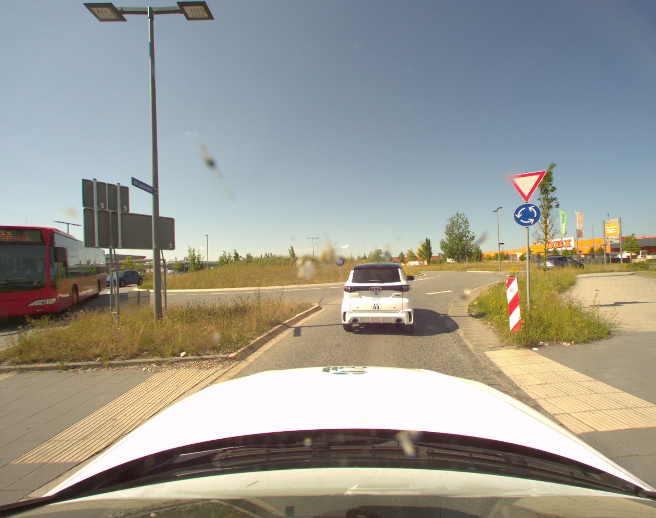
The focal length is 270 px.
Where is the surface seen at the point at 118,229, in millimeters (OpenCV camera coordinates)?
(-5094, -697, 6955)

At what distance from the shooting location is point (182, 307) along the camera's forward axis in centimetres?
701

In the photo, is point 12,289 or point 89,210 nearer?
point 89,210

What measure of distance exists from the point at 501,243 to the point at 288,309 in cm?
3048

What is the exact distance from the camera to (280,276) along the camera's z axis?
1950cm

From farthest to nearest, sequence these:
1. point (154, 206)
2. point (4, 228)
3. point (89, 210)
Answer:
point (4, 228), point (89, 210), point (154, 206)

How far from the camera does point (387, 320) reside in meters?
5.37

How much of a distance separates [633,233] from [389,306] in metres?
71.8

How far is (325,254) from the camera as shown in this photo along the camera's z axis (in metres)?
25.6

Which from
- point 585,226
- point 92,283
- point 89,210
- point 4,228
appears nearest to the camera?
point 89,210

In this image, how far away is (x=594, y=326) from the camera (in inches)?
183

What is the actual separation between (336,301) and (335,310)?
5.78 feet

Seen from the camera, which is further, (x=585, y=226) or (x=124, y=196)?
(x=585, y=226)

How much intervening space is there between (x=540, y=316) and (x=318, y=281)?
13084mm

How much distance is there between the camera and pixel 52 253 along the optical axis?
888 centimetres

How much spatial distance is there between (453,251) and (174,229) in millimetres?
53585

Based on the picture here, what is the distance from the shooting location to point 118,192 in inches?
275

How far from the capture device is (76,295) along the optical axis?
11019mm

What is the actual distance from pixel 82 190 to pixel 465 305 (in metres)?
10.3

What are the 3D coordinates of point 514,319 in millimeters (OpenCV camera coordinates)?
(3493, 1119, 4916)

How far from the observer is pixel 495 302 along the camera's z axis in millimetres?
5857

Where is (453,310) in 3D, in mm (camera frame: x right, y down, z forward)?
(3532, 1435, 7456)

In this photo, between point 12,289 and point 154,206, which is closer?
point 154,206
